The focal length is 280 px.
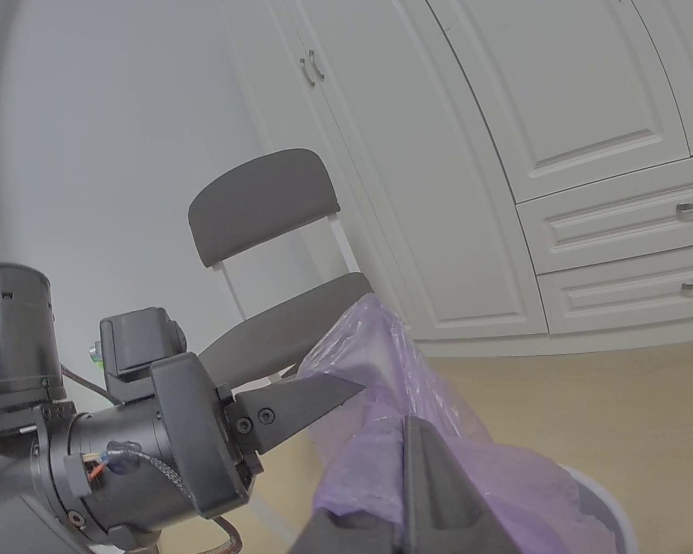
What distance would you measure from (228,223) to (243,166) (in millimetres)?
149

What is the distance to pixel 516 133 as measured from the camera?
481 mm

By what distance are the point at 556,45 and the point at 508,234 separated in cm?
43.6

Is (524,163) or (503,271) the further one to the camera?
(503,271)

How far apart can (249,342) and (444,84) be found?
676mm

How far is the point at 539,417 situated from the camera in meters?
0.484

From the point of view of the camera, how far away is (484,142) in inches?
21.14

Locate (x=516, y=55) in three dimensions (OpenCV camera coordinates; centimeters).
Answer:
(32.9, -46.4, 40.7)

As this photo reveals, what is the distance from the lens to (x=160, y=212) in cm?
94.5

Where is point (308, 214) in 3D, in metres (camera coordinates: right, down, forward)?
(-0.094, -0.153, 0.682)

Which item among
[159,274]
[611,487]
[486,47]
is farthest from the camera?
[159,274]

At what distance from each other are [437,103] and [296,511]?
1.043m

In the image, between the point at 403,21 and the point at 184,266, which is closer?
the point at 403,21

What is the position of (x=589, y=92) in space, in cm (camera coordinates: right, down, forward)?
(45.3, -36.9, 34.4)

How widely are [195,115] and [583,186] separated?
4.250ft

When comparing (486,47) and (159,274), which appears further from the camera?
(159,274)

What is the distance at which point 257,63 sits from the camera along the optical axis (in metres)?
0.901

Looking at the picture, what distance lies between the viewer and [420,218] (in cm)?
73.8

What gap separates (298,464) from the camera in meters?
0.732

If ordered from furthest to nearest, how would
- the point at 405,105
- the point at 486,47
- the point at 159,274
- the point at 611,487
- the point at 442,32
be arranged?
the point at 159,274 > the point at 405,105 > the point at 442,32 > the point at 486,47 > the point at 611,487

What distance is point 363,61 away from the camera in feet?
2.098

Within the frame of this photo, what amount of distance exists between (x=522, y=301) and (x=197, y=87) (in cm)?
140.2

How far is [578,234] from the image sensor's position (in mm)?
466
